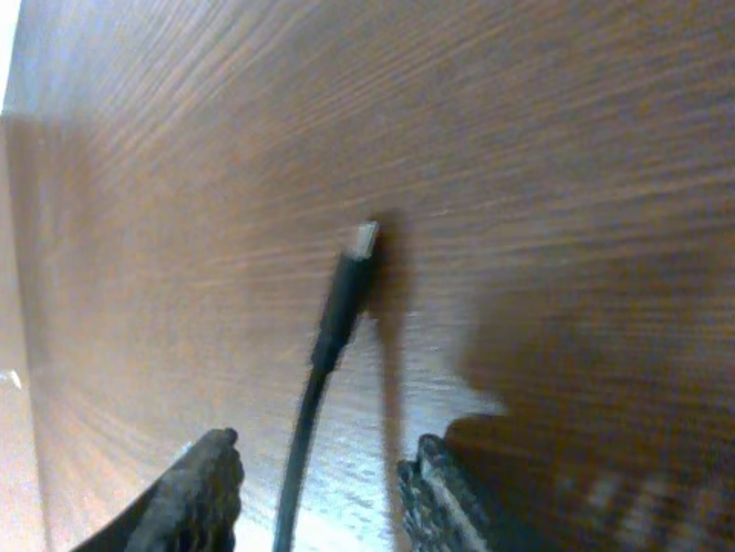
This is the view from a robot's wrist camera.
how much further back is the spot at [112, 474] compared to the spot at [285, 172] 18.8 cm
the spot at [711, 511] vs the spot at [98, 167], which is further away the spot at [98, 167]
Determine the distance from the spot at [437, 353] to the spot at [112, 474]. 31.3 cm
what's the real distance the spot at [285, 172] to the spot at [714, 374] 10.2 cm
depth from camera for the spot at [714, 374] 6.4 cm
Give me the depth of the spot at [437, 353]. 9.8 cm
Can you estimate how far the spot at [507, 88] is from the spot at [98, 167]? 28.0 cm
